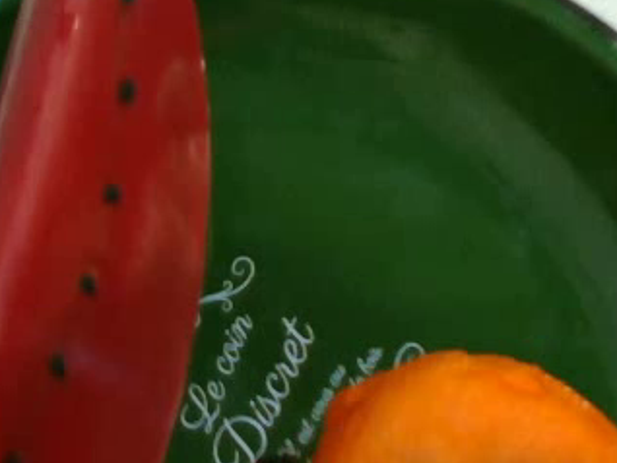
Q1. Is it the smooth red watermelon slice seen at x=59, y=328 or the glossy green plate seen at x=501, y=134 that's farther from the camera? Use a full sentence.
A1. Of the smooth red watermelon slice seen at x=59, y=328 and the glossy green plate seen at x=501, y=134, the camera is farther from the glossy green plate.

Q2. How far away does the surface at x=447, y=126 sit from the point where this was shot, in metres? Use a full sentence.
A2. The distance from the camera to the surface at x=447, y=126 is 0.283 m.

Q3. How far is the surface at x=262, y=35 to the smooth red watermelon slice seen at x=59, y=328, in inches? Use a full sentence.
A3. Going straight from the surface at x=262, y=35 to the smooth red watermelon slice seen at x=59, y=328 covers 4.2 in.

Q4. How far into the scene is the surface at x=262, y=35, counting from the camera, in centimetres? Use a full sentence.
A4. Seen from the camera, the surface at x=262, y=35 lies at a depth of 28.3 cm.

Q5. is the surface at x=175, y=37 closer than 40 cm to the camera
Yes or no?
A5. Yes

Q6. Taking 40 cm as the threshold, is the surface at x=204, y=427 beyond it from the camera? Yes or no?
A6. No

